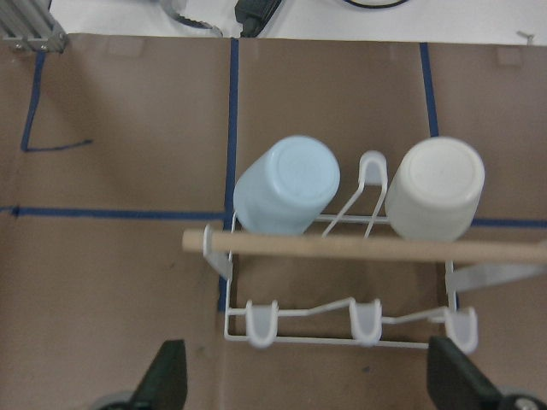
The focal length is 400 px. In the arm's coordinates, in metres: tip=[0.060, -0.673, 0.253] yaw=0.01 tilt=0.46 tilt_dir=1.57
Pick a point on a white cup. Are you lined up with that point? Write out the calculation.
White cup: pixel (436, 188)
Where the gripper would land: (289, 348)
Gap right in the image ≈ 0.111 m
Gap up in the image ≈ 0.111 m
Image right, in the arm's axes = (cos(yaw), sin(yaw)) = (cos(0.01), sin(0.01)) = (1.000, 0.010)
Image up, in the arm's axes = (-sin(yaw), cos(yaw)) = (-0.010, 1.000)
Move = gap right × image right + gap up × image up = 0.111 × (1.000, 0.010) + 0.111 × (-0.010, 1.000) = (0.110, 0.112) m
New position = tip + move = (0.060, -0.673) + (0.110, 0.112) = (0.170, -0.561) m
Length of the move = √(0.110² + 0.112²) = 0.157 m
Lined up (within 0.02 m)? 0.157 ≥ 0.02, so no
